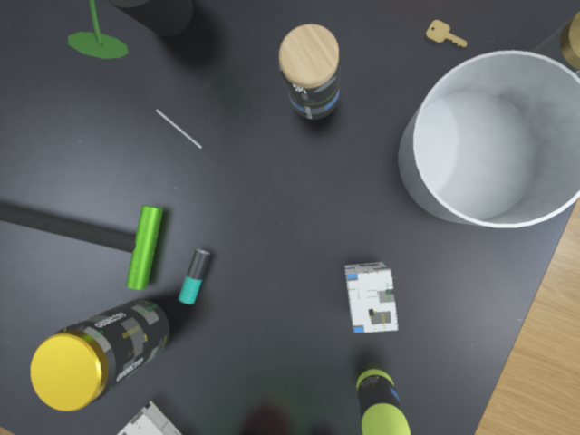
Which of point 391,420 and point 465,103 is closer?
point 391,420

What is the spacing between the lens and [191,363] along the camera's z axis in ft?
1.530

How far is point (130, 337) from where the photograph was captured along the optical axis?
38.2 cm

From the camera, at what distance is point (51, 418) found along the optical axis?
49.4 cm

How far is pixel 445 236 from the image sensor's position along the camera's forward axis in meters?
0.424

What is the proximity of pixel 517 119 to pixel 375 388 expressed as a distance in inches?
14.15

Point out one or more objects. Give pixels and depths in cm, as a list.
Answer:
- box [371, 297]: 36.5 cm
- battery [194, 276]: 44.5 cm
- pot [496, 141]: 41.3 cm
- key [442, 33]: 42.2 cm

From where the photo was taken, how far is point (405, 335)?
1.412 feet

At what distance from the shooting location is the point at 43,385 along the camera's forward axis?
1.110 ft

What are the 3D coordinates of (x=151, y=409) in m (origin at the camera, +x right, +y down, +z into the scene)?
(-0.188, 0.260, 0.463)

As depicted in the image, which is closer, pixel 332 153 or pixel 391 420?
pixel 391 420

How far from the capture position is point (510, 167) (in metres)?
0.411

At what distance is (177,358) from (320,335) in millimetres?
201

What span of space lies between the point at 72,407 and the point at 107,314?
0.316 ft

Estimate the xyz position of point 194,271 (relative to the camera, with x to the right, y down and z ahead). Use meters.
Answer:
(-0.125, 0.070, 0.444)

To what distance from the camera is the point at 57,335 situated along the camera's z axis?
338 millimetres

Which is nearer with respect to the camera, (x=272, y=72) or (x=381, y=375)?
(x=381, y=375)

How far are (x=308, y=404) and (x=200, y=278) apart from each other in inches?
8.55
